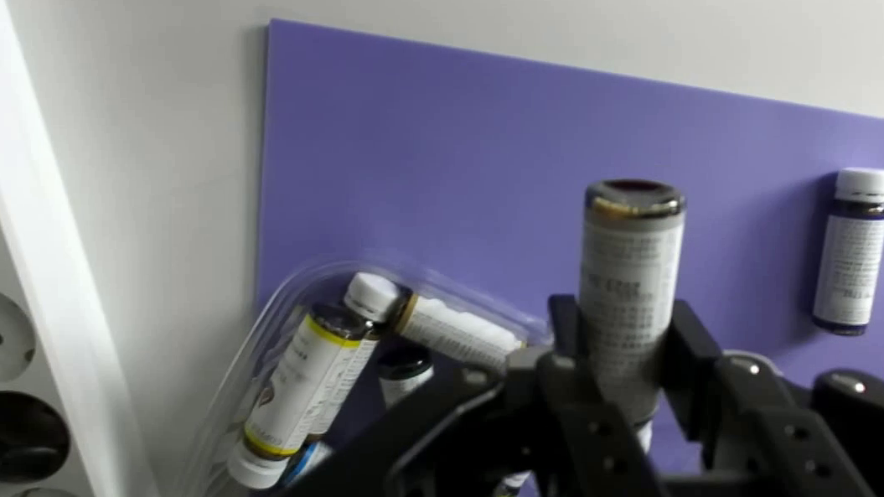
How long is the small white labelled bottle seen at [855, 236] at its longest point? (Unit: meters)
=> It measures roughly 0.08 m.
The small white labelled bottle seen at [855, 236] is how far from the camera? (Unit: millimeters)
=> Roughly 279 mm from the viewpoint.
